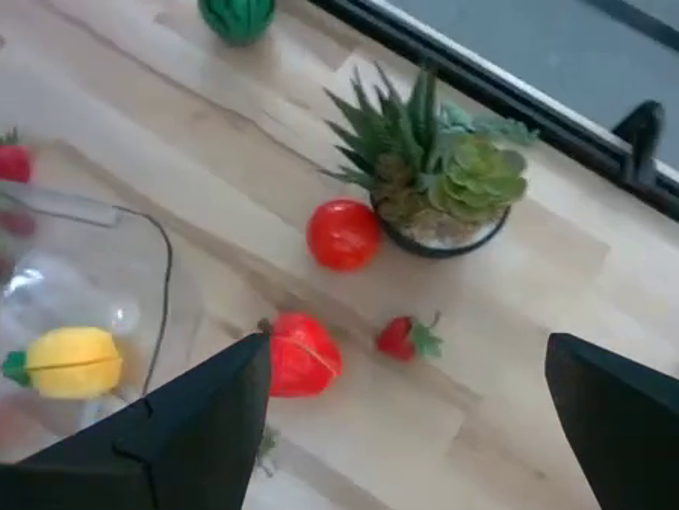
- Which way in the image would the potted plant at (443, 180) need to slide to cover the striped green fruit at (242, 31), right or left?
- left
- Which of the red fruit at (342, 226) or the striped green fruit at (242, 31) has the larger y coordinate if y increases downward in the image?
- the red fruit
- Sweeping your eyes across this photo in one direction, from which side, right or left, should you start so that the potted plant is seen before the striped green fruit at (242, 31)?
- right
